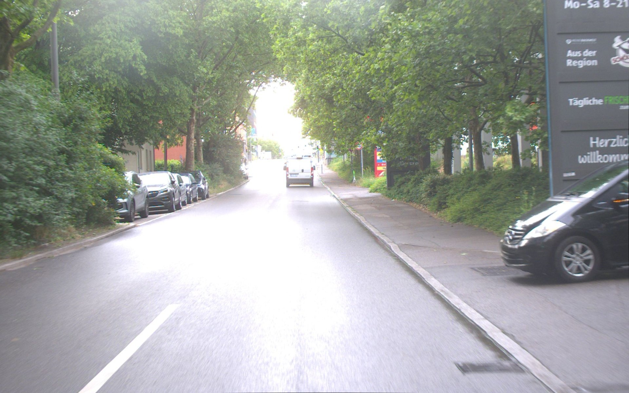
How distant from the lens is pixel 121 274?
17.4m

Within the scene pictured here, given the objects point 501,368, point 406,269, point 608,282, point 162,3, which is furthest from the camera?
point 162,3

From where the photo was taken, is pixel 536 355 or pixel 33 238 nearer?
pixel 536 355

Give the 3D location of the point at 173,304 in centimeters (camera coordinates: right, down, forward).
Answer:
(-162, 129, 1307)

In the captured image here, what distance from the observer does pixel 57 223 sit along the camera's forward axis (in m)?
22.2

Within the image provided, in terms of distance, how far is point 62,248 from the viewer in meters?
22.1

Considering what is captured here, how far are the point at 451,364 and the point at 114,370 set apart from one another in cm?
271

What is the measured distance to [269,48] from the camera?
73.8m

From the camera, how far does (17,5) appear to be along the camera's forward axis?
83.5ft

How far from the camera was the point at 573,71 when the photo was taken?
21.2 metres

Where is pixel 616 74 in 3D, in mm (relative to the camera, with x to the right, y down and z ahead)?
(5714, -2203, 21119)

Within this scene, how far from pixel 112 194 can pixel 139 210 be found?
20.0 ft

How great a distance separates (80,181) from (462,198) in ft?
42.7

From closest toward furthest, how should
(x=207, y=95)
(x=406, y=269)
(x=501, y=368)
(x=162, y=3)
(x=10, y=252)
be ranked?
(x=501, y=368) → (x=406, y=269) → (x=10, y=252) → (x=162, y=3) → (x=207, y=95)

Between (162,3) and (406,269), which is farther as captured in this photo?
(162,3)

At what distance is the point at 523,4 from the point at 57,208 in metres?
12.0

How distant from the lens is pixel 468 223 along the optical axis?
92.0 ft

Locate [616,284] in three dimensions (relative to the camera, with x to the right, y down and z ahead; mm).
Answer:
(3769, 1130, 13906)

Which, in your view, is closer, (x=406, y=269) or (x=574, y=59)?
(x=406, y=269)

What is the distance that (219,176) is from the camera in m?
70.8

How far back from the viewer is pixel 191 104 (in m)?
61.1

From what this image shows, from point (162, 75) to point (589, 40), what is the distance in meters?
41.3

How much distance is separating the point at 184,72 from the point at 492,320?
176 ft
